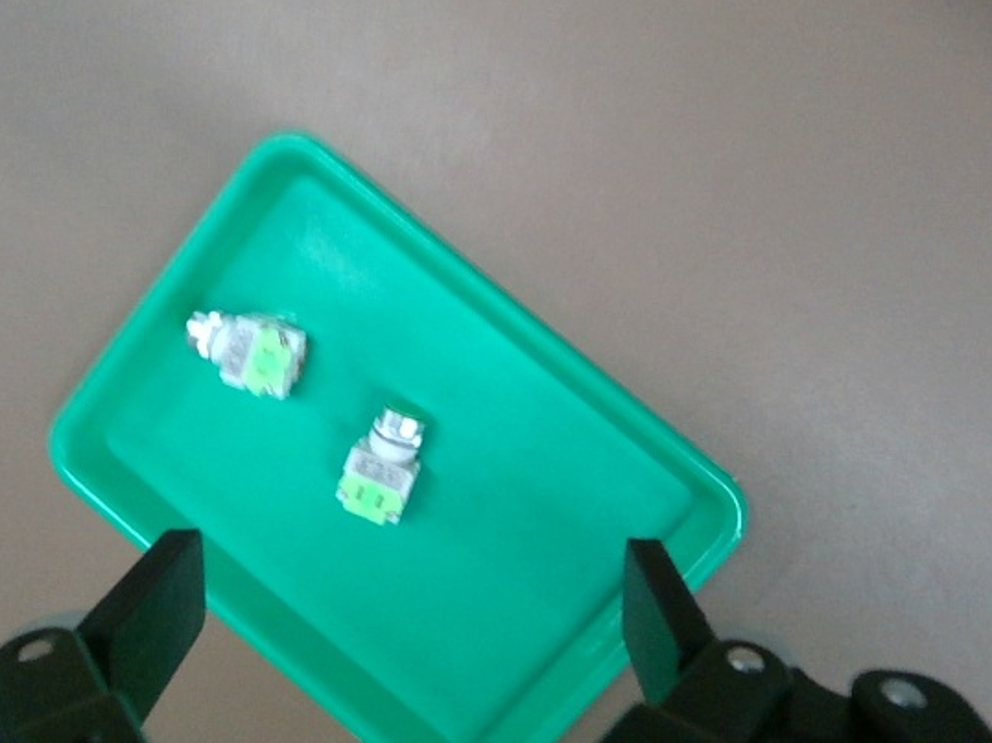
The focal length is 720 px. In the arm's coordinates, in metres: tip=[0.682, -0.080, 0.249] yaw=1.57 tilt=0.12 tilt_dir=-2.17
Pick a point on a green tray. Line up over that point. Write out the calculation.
Green tray: pixel (460, 624)
Where the gripper would land: (484, 405)
Offset right in the image: about -0.018 m
Offset up in the image: about -0.133 m
Image right, in the arm's axes = (cos(yaw), sin(yaw)) = (cos(1.57), sin(1.57)) = (0.001, 1.000)
Image up, in the arm's axes = (-sin(yaw), cos(yaw)) = (-1.000, 0.001)
Move = offset right * image right + offset up * image up = -0.018 * (0.001, 1.000) + (-0.133) * (-1.000, 0.001) = (0.133, -0.018) m
Goal = tip + move = (0.682, -0.080) + (0.133, -0.018) = (0.815, -0.098) m
Length of the move = sqrt(0.133^2 + (-0.018)^2) = 0.134 m
Lined up before the move (within 0.02 m)? 0.134 >= 0.02, so no
